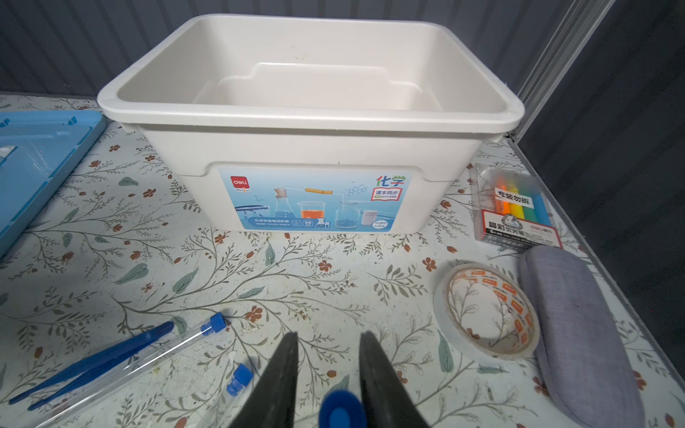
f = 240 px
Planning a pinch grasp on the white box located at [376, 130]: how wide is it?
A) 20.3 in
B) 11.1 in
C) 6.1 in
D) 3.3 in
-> B
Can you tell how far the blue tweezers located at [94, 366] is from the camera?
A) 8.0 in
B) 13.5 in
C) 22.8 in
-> A
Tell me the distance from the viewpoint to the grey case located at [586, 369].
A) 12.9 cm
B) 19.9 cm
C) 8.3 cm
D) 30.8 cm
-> B
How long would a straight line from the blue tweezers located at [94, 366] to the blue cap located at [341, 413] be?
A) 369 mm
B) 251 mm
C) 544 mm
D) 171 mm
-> B
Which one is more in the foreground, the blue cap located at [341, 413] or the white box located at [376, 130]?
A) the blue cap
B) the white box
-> A
